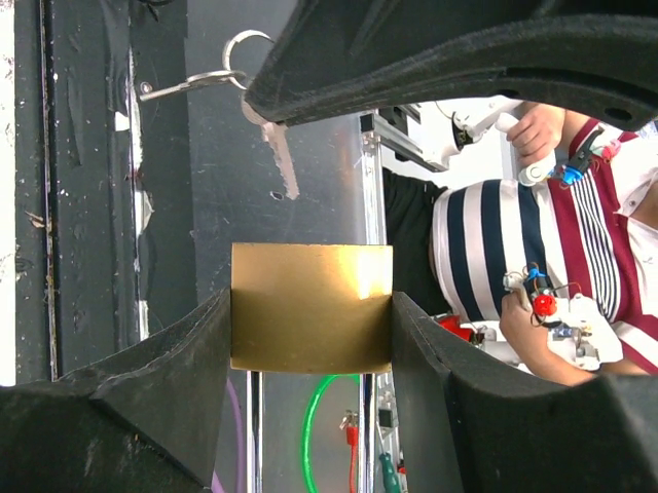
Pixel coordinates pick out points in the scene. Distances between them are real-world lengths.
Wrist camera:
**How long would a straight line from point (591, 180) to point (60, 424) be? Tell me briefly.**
Point (591, 180) and point (60, 424) sit about 100.9 cm from each other.

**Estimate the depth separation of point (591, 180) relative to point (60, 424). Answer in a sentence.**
From the camera, point (591, 180) is more distant than point (60, 424) by 80.2 cm.

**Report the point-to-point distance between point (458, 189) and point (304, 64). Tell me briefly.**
As the crow flies, point (458, 189) to point (304, 64) is 105.5 cm.

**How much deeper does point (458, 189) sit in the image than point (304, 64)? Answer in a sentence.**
The offset in depth of point (458, 189) relative to point (304, 64) is 98.7 cm.

